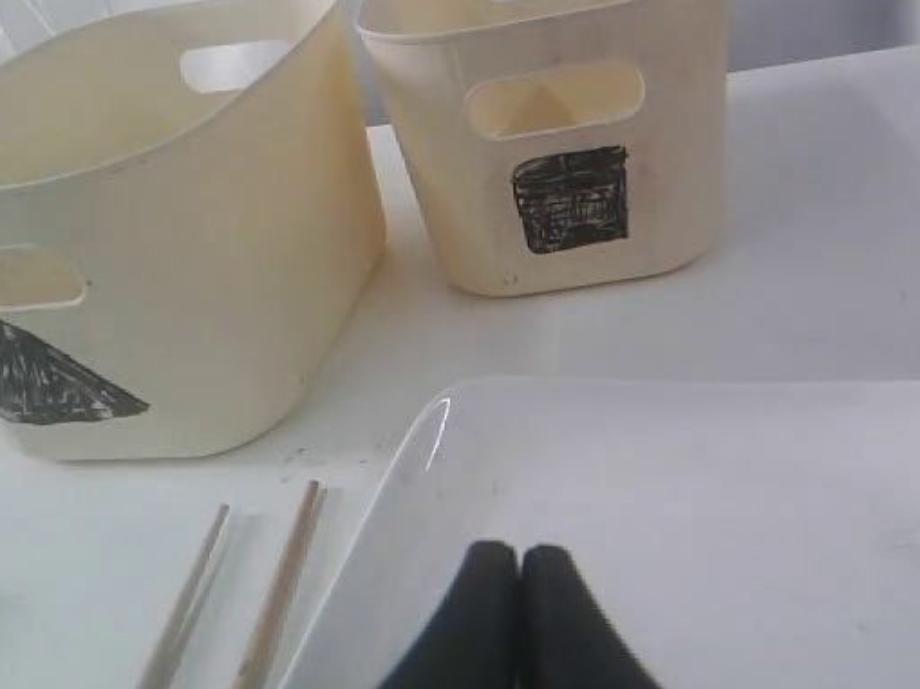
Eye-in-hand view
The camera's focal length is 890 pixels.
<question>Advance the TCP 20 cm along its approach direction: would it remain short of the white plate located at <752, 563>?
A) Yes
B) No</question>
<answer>B</answer>
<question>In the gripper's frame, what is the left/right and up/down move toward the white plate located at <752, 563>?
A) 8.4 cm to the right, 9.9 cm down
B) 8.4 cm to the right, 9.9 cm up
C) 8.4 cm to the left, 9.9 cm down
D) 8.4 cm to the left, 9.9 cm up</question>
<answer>A</answer>
